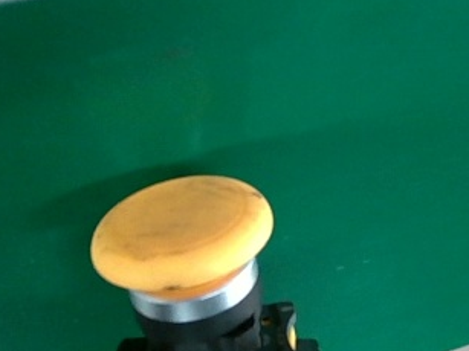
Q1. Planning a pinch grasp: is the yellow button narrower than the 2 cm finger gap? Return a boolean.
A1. False

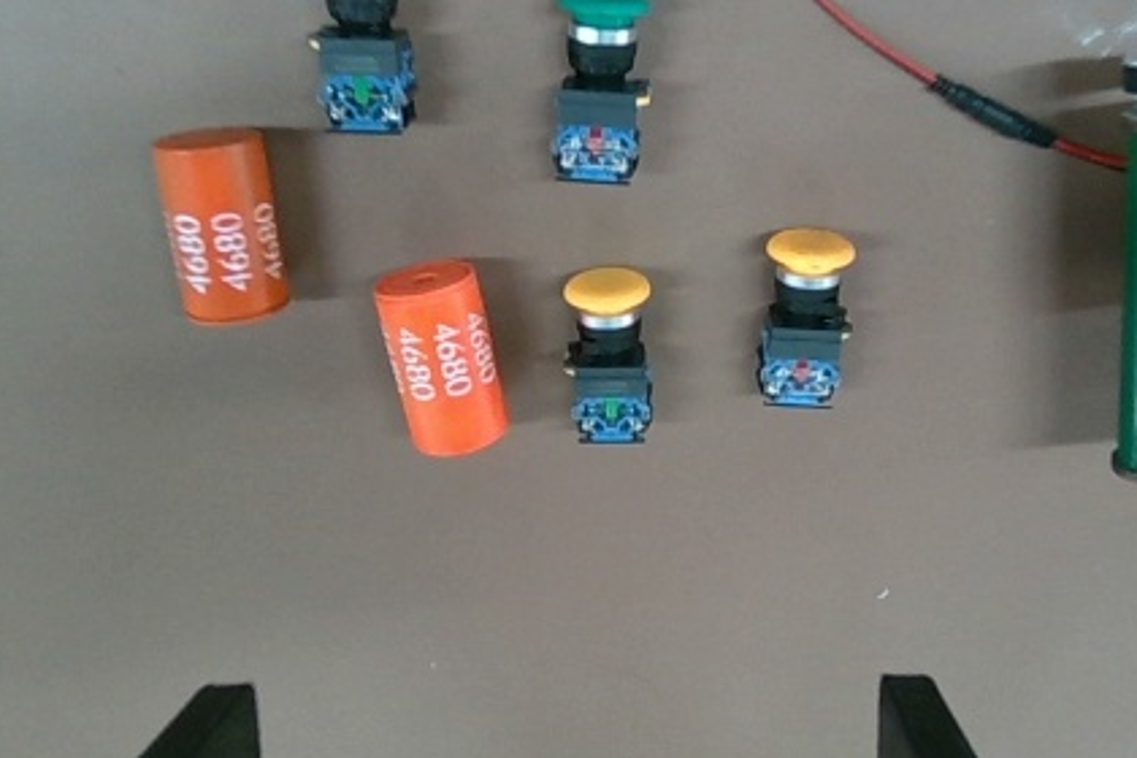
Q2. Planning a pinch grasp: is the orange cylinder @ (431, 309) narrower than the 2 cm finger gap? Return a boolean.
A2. False

